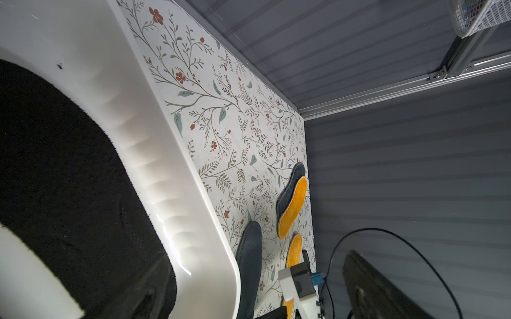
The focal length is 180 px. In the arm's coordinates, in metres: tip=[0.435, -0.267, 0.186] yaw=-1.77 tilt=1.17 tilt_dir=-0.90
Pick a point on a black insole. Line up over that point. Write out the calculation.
Black insole: pixel (71, 207)
Spot straight below the gripper: (135, 244)
Gap right in the picture ≈ -0.048 m
Gap up in the picture ≈ 0.028 m
Picture right, in the arm's axes = (cos(yaw), sin(yaw)) = (cos(-1.77), sin(-1.77)) = (-0.198, -0.980)
Picture up, in the arm's axes = (-sin(yaw), cos(yaw)) = (0.980, -0.198)
Move = gap right × picture right + gap up × picture up = -0.048 × (-0.198, -0.980) + 0.028 × (0.980, -0.198) = (0.037, 0.041) m
New position = tip + move = (0.435, -0.267) + (0.037, 0.041) = (0.472, -0.226) m
Length of the move = √(0.037² + 0.041²) = 0.055 m
Lined up before moving (within 0.02 m)? 0.055 ≥ 0.02, so no
